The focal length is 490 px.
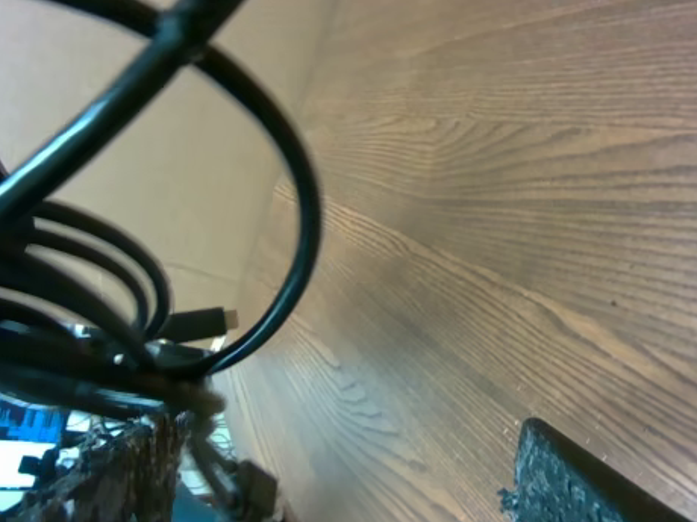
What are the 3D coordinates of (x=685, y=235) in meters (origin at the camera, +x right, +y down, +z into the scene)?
(0.184, -0.014, 0.264)

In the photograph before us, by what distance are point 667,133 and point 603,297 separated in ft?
0.34

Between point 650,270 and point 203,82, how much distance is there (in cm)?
78.7

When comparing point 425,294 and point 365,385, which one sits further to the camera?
point 365,385

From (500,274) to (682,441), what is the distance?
0.540ft

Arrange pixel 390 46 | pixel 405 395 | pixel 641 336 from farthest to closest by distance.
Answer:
pixel 390 46 → pixel 405 395 → pixel 641 336

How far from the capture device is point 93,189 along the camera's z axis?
84.1 cm

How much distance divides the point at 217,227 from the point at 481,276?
65.6cm

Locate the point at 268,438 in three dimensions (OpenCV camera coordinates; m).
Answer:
(-0.110, 0.245, 0.679)

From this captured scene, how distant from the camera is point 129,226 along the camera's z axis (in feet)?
2.89

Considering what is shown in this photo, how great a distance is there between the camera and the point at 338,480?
0.50m

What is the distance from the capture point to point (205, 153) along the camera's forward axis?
0.89 meters

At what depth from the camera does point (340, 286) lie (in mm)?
603

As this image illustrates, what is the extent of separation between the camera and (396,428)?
439mm

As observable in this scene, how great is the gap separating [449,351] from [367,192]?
0.26 m

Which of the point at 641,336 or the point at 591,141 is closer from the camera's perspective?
the point at 641,336

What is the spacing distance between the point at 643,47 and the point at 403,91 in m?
0.31

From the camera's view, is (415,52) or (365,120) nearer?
(415,52)

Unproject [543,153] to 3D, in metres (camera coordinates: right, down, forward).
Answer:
(0.147, -0.081, 0.368)

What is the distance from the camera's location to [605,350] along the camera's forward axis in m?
0.29

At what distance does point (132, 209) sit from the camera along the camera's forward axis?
0.87 metres

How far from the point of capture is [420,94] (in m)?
0.55

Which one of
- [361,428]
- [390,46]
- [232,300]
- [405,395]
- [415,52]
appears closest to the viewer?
[405,395]
